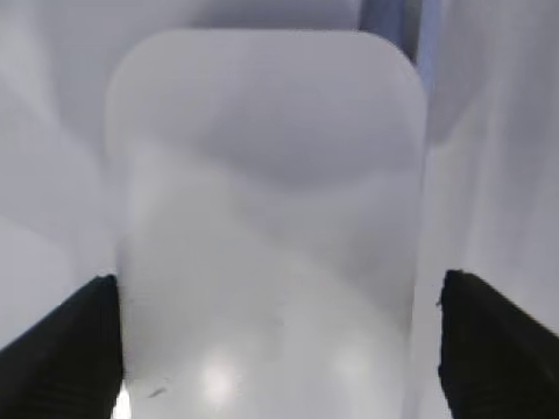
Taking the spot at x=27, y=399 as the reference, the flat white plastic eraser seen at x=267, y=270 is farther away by 37 mm.
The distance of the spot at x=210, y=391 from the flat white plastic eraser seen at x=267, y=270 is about 30 mm.
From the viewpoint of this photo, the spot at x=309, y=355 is 124 mm away.
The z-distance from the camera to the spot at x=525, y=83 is 150 mm.
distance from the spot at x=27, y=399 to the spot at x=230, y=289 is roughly 46 mm
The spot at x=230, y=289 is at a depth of 117 mm.
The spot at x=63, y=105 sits 137 mm from the camera.
